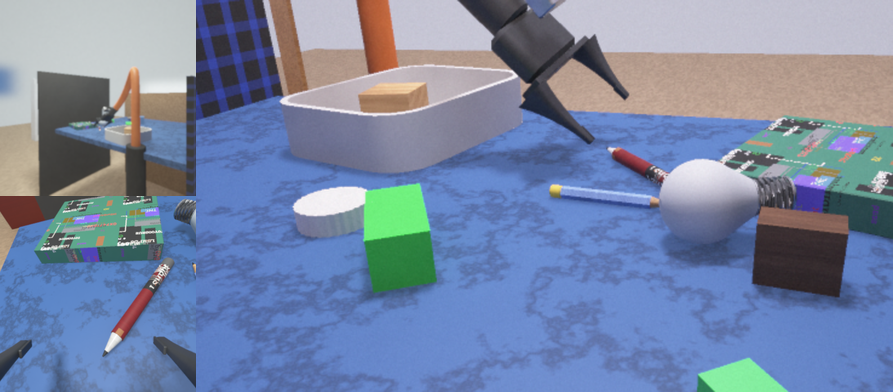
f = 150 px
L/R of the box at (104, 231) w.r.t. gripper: Right.
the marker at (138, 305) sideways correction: Right: 45 millimeters.
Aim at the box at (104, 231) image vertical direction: Up.
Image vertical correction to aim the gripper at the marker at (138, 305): Up.
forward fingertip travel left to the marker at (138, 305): 38 millimeters.
